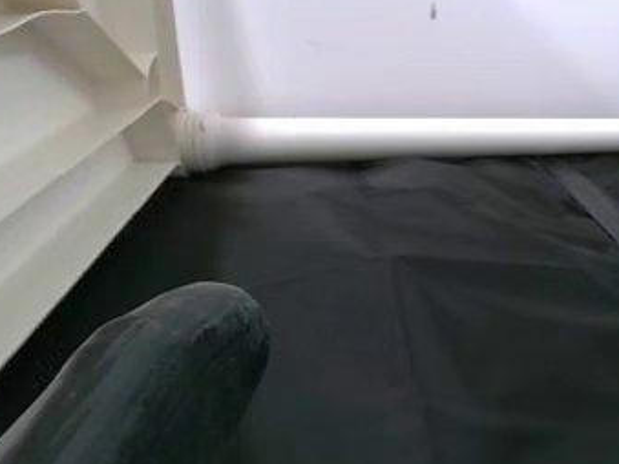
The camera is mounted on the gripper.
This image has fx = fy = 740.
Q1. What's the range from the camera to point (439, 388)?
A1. Its depth is about 279 mm.

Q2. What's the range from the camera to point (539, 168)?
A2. Its depth is about 542 mm.

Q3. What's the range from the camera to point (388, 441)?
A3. Its depth is about 251 mm.

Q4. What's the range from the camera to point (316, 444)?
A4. Its depth is about 252 mm.

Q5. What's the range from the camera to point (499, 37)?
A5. Its depth is about 620 mm.

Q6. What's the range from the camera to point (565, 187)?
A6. Its depth is about 499 mm.

